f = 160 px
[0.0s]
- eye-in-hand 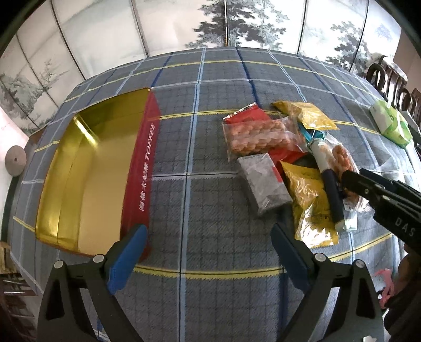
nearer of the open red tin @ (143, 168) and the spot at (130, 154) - the open red tin @ (143, 168)
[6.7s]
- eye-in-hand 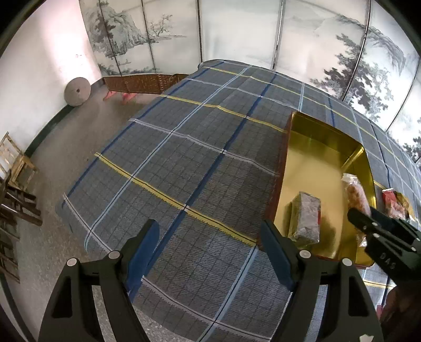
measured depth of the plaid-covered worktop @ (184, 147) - 265 millimetres
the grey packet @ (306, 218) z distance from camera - 166 millimetres
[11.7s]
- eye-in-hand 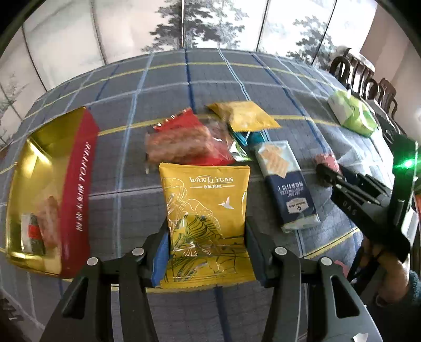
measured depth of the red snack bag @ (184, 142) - 173 millimetres
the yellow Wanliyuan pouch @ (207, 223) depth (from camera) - 102 millimetres
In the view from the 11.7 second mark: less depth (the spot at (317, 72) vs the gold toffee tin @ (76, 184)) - the gold toffee tin @ (76, 184)
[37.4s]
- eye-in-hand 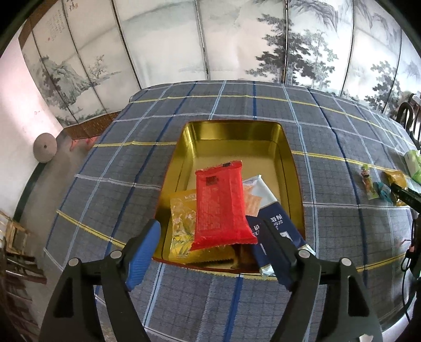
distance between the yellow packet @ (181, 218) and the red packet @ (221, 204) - 50 millimetres
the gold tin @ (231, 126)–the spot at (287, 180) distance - 138 millimetres
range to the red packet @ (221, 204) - 164 millimetres
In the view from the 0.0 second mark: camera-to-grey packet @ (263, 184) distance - 150 millimetres
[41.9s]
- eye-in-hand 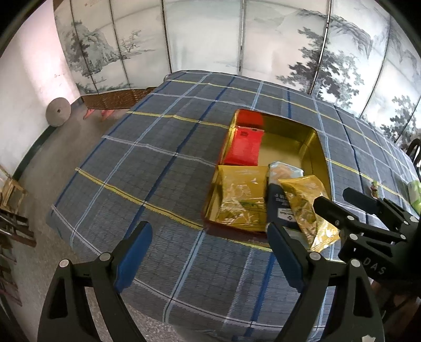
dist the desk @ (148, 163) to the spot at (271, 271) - 273 millimetres
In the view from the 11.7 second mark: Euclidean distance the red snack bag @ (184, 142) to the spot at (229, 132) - 56 millimetres
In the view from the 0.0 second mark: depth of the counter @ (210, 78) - 289 millimetres
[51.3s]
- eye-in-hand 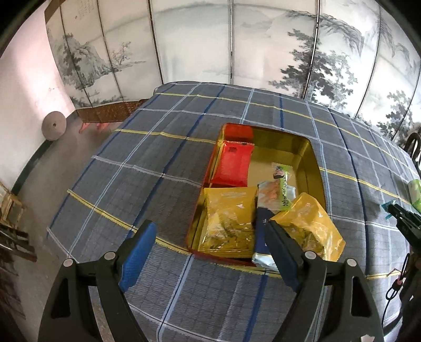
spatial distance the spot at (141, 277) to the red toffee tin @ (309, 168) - 327 millimetres
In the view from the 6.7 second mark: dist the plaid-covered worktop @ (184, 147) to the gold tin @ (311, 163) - 224 millimetres
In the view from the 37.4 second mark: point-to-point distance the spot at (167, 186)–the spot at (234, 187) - 94 millimetres
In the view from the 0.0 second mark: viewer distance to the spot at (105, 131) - 245 millimetres
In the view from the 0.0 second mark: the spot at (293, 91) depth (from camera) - 260 millimetres
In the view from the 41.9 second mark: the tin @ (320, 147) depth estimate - 246 millimetres
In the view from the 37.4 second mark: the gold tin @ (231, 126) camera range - 285 millimetres
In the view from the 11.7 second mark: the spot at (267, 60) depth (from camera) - 390 millimetres
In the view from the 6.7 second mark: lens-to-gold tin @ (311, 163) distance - 247 millimetres
